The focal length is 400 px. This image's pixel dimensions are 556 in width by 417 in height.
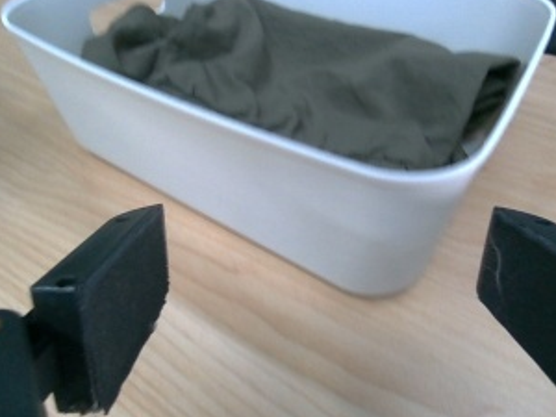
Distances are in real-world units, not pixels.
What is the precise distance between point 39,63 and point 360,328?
222 millimetres

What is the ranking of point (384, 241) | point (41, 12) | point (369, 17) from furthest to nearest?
point (369, 17)
point (41, 12)
point (384, 241)

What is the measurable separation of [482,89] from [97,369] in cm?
23.4

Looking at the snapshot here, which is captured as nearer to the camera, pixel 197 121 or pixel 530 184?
pixel 197 121

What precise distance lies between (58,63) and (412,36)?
0.739 feet

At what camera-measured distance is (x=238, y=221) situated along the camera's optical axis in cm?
21.6

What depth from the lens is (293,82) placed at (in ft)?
0.972

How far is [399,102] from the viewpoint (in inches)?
9.76

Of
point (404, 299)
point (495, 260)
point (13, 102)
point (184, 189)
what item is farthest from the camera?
point (13, 102)

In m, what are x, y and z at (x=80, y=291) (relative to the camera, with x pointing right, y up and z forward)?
(-0.030, -0.013, 0.062)

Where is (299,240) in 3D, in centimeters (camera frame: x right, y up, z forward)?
(1.0, -1.5, 19.2)

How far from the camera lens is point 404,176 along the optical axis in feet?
0.433

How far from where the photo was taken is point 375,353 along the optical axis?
0.619 feet

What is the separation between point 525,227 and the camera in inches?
3.15

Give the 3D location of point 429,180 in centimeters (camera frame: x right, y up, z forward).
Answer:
(4.9, 0.9, 13.1)

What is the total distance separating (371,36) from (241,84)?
10.6 cm

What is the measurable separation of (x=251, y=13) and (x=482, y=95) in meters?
0.185

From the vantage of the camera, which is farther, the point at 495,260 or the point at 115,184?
the point at 115,184

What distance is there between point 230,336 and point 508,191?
0.195 metres

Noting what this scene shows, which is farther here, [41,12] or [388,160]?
[41,12]

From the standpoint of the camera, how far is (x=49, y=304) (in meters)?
0.062

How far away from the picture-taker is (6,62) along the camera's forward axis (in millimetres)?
386

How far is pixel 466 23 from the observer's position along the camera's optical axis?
0.263 m
